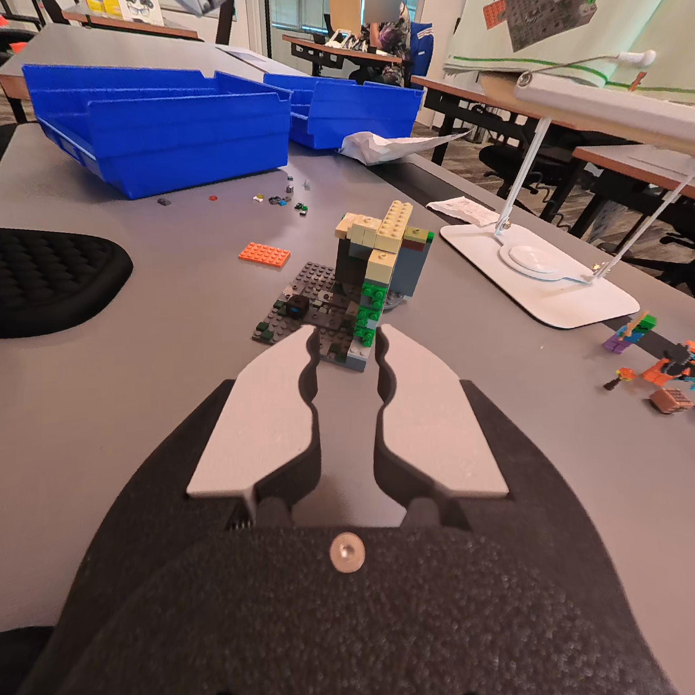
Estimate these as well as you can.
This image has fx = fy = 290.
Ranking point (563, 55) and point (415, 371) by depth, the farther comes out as point (563, 55).
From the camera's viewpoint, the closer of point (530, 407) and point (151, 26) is point (530, 407).
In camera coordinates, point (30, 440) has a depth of 0.168m.
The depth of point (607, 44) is 0.252m.
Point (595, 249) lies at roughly 0.457m from the camera.
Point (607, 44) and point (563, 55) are 0.032m apart.
